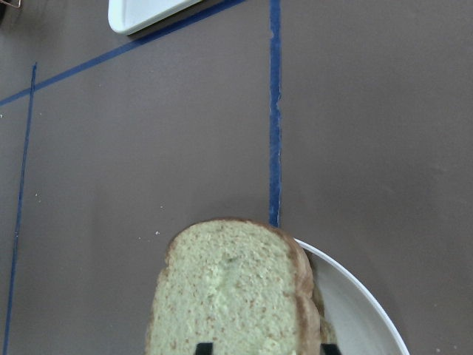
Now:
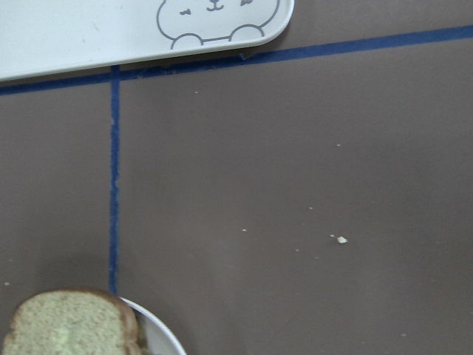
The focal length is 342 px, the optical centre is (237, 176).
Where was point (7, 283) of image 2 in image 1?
[157, 232]
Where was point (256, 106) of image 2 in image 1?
out of view
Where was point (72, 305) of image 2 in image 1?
[229, 237]
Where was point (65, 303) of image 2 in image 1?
[221, 235]
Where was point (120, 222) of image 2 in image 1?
[282, 153]
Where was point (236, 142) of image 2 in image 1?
[455, 15]
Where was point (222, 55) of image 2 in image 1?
out of view
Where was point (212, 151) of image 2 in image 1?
[413, 38]
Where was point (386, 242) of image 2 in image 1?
out of view
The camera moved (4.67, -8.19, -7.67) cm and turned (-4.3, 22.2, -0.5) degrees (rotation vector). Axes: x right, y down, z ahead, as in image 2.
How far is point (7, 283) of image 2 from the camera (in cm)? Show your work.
In image 1: (157, 232)
Lens distortion: small
With the camera's turn undone = (157, 232) rotated by (4.3, -22.2, 0.5) degrees = (-4, 212)
Parallax in y = 212 - 283 = -71 px
Pixels from centre = 212 - 176 = 36 px
Depth = (focal length * move down - pixels from centre * move ahead) / parallax = (342 * (-8.19) - 36 * (-7.67)) / (-71) = (-2800.98 - (-276.12)) / (-71) = -2524.86 / (-71) = 35.6 cm
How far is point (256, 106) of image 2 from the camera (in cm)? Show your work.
In image 1: out of view, so can't triangulate
Depth by eye ≈ 30.5 cm
